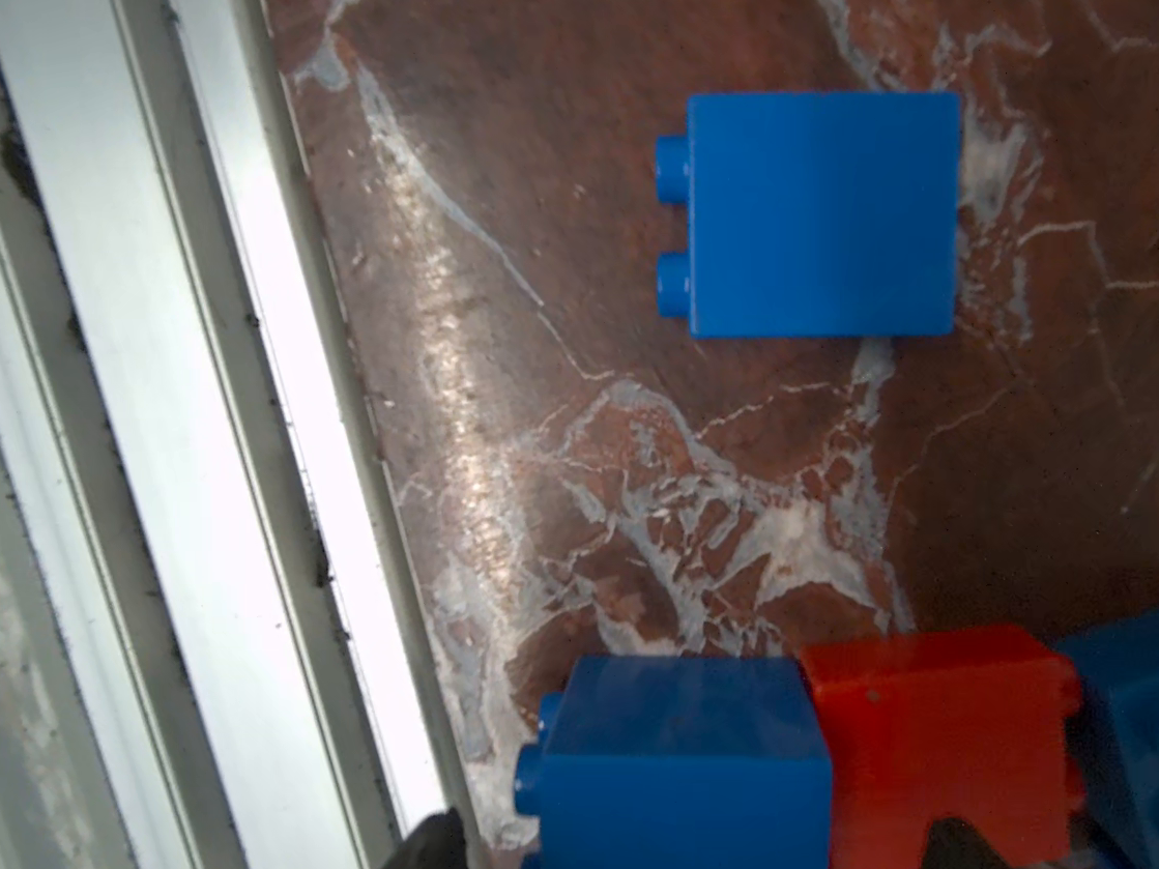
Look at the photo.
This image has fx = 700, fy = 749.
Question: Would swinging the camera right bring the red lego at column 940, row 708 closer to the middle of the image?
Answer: yes

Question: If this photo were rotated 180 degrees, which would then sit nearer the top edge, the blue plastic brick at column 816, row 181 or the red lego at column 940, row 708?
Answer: the red lego

